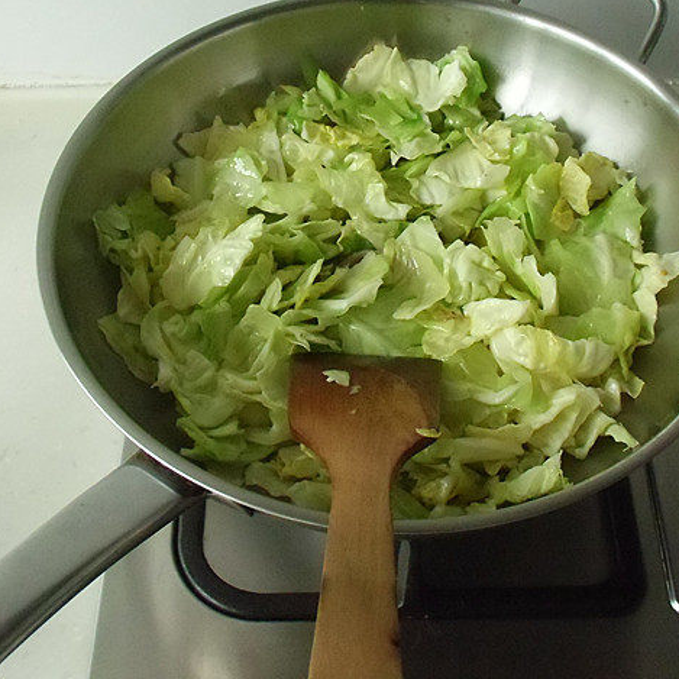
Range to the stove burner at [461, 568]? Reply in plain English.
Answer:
In this image, the depth of the stove burner at [461, 568] is roughly 27.0 inches.
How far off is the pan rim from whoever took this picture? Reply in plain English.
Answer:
Along the camera's viewing axis, the pan rim is 24.1 inches out.
